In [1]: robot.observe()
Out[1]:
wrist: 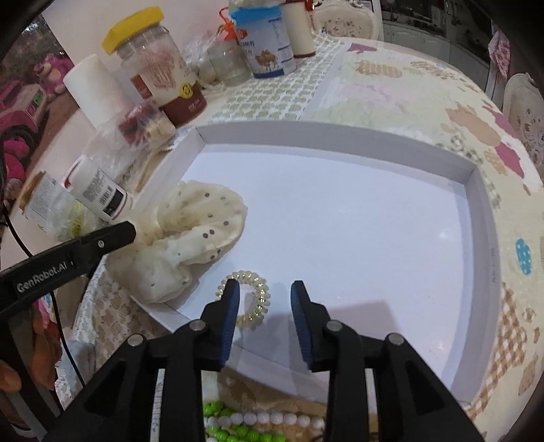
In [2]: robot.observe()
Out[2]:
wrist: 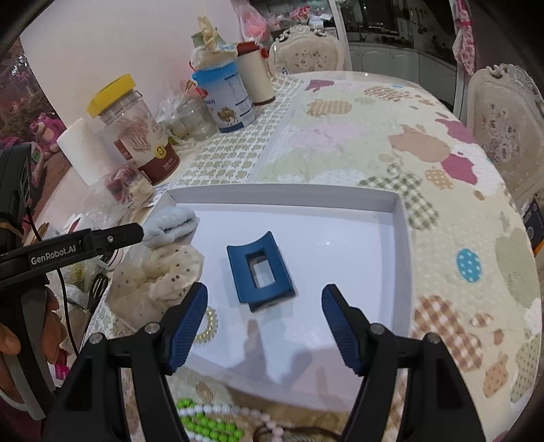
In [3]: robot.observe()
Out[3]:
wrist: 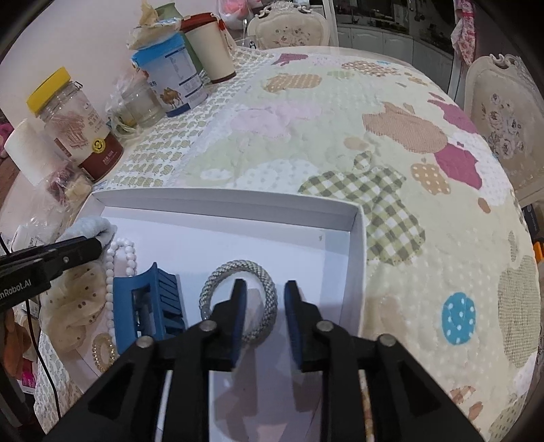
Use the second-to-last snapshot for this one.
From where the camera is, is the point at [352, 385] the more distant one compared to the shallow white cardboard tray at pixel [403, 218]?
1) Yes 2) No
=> 2
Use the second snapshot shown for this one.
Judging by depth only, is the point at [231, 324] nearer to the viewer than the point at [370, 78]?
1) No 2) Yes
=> 2
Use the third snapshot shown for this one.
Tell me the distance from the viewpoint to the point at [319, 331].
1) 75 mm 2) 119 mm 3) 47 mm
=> 1
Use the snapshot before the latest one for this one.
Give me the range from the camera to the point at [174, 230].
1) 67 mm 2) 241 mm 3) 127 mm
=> 2
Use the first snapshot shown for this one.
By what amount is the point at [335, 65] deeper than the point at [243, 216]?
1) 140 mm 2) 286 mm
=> 1
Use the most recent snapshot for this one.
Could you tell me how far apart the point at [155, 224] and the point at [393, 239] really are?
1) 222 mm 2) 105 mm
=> 1
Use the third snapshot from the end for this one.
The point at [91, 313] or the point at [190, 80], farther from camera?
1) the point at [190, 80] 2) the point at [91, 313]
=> 1
